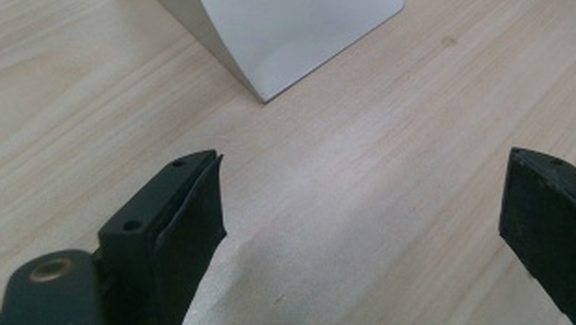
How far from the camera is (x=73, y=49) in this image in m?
0.168

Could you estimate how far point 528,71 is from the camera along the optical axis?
155mm

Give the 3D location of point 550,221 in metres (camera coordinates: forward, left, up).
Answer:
(0.074, -0.051, -0.012)

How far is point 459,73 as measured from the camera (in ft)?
0.511

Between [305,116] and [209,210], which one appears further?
[305,116]

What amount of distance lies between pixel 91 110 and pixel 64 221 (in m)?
0.043

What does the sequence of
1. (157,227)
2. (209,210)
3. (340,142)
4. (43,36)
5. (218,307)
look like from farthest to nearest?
(43,36) → (340,142) → (218,307) → (209,210) → (157,227)

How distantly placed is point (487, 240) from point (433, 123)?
0.046 meters

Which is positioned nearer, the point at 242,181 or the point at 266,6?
the point at 242,181

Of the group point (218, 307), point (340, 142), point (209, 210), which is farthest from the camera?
point (340, 142)

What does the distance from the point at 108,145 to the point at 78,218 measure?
0.027 meters

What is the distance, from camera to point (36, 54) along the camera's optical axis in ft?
0.549

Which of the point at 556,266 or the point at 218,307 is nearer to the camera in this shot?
the point at 556,266

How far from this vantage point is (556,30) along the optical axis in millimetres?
164

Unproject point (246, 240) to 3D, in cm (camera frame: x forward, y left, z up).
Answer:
(13.0, 1.3, -2.5)

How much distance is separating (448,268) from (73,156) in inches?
5.15

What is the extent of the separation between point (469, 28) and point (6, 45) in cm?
19.1

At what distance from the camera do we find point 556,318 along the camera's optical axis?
11.4cm

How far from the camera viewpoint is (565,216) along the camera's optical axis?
70 mm

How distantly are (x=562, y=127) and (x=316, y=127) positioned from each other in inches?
3.66

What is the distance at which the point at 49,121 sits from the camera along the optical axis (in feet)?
0.501

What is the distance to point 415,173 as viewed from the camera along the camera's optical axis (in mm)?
137

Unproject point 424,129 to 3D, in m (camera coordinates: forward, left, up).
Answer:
(0.145, -0.051, 0.012)
